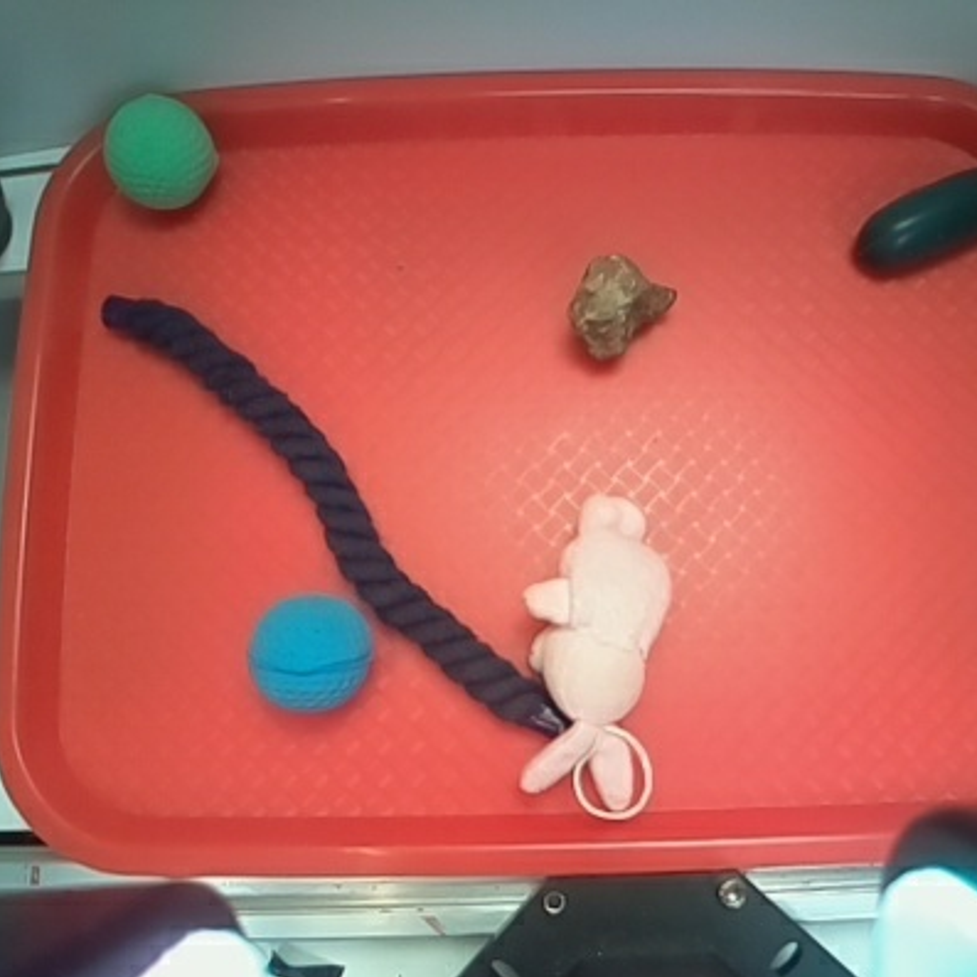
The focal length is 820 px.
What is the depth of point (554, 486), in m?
0.301
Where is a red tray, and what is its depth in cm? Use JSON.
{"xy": [872, 616], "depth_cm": 29.9}
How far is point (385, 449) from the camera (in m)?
0.301
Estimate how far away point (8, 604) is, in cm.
27.9
